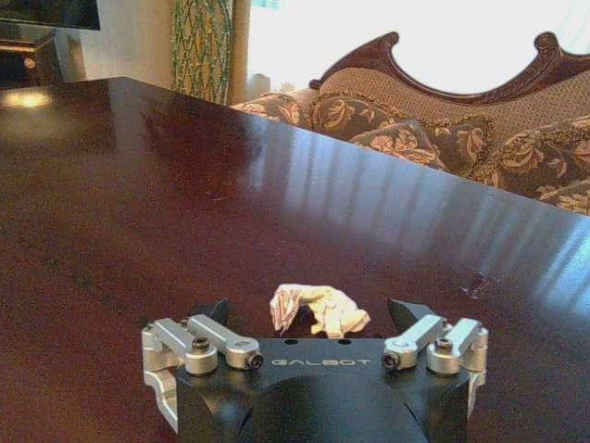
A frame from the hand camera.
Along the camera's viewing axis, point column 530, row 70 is 1354 millimeters out.
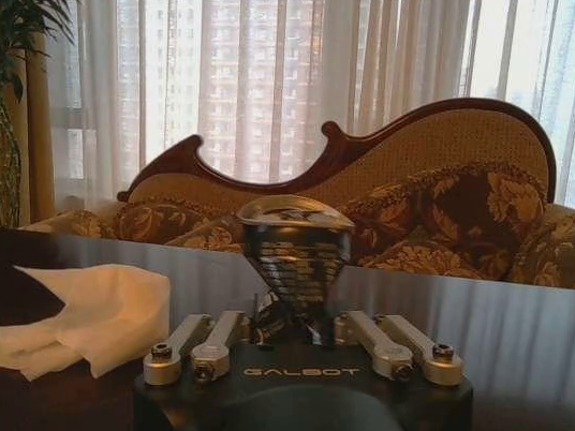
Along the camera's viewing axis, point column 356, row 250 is 1329 millimeters out.
